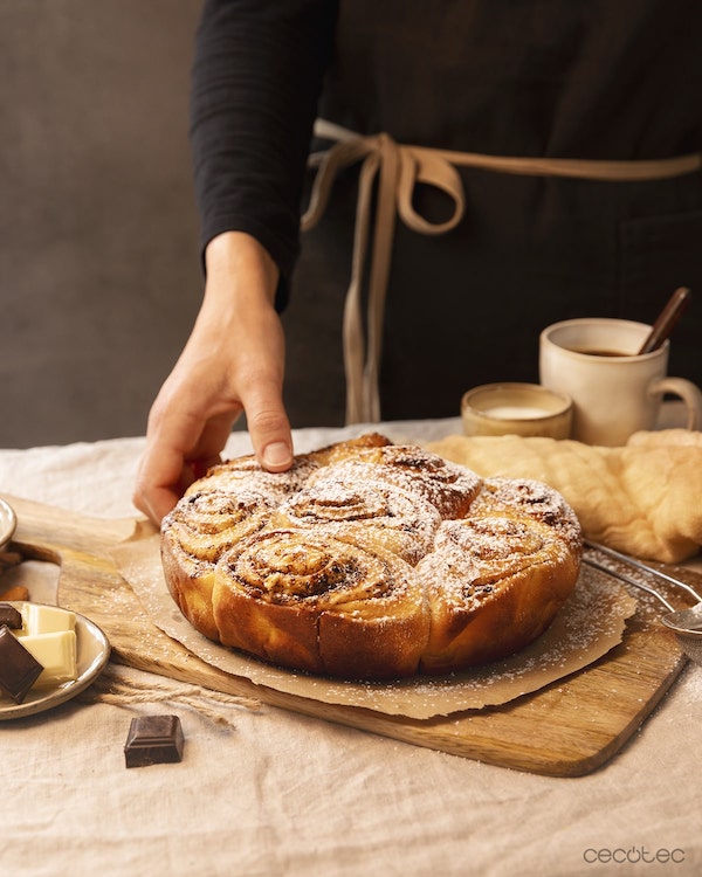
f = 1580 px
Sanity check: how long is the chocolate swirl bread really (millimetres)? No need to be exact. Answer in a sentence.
End to end, the chocolate swirl bread spans about 208 mm.
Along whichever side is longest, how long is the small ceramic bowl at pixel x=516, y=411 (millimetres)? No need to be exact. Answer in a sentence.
Taking its longest dimension, the small ceramic bowl at pixel x=516, y=411 measures about 71 mm.
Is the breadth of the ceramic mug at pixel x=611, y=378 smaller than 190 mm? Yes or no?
yes
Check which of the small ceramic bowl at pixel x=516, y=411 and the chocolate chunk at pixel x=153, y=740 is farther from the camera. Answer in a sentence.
Of the pair the small ceramic bowl at pixel x=516, y=411 and the chocolate chunk at pixel x=153, y=740, the one farther out is the small ceramic bowl.
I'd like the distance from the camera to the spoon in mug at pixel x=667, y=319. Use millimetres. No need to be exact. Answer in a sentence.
The camera is separated from the spoon in mug at pixel x=667, y=319 by 997 mm.
